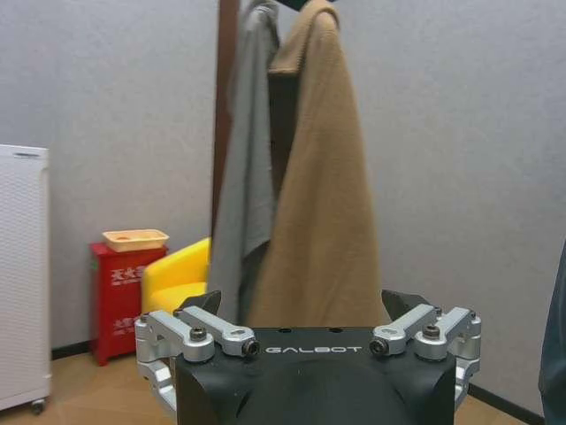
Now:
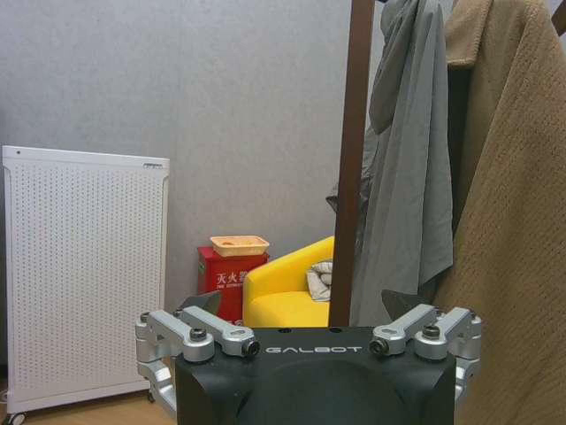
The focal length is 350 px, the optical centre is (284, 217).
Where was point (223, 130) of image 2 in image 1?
[113, 119]
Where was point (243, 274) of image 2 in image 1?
[141, 268]
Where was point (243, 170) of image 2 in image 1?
[138, 161]
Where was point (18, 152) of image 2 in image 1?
out of view
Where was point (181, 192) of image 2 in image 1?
[67, 185]
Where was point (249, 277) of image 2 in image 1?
[148, 272]
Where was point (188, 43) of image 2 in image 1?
[68, 23]
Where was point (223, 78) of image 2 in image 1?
[111, 64]
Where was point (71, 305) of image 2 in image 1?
out of view
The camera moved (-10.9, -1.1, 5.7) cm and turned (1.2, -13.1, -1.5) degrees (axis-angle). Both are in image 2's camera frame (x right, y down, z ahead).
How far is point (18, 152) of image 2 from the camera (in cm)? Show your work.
Same point in image 1: out of view, so can't triangulate
Depth ≈ 130.3 cm
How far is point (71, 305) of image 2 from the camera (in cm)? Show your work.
Same point in image 1: out of view, so can't triangulate
Depth ≈ 146.6 cm
